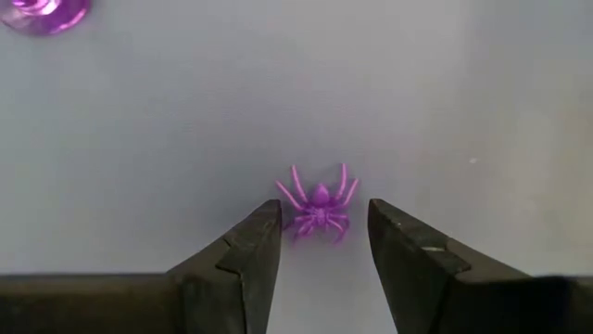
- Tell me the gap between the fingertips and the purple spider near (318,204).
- 0.2 inches.
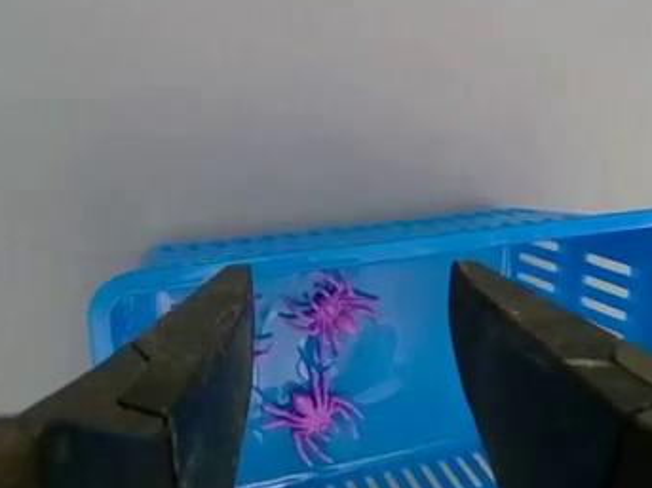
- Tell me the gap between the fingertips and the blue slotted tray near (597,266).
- 4.4 inches.
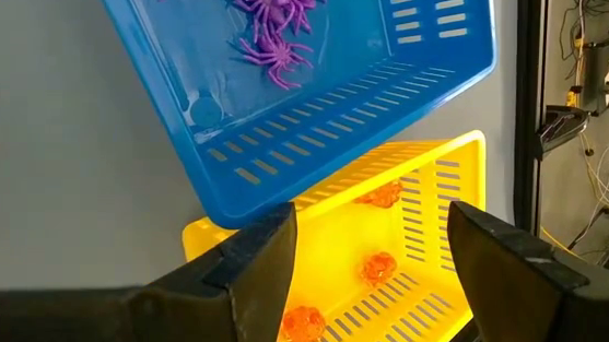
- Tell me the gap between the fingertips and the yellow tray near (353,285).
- 4.8 inches.
